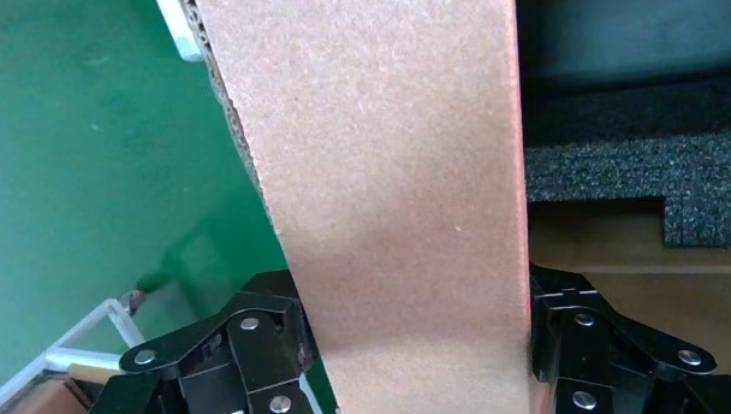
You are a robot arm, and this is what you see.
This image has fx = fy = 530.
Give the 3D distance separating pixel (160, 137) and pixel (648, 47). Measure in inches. The distance from pixel (160, 137) to pixel (648, 47) is 49.7 inches.
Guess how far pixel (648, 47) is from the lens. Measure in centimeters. The range from the camera to pixel (648, 47) is 35.5 centimeters.
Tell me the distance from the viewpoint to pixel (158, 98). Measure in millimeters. The z-distance from the camera to pixel (158, 98) is 1313 millimeters.
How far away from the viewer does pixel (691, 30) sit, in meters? Pixel (691, 30) appears at a camera distance of 0.340 meters.
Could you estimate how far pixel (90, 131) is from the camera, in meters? Pixel (90, 131) appears at a camera distance of 1.462 meters.
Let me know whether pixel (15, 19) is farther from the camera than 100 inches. no
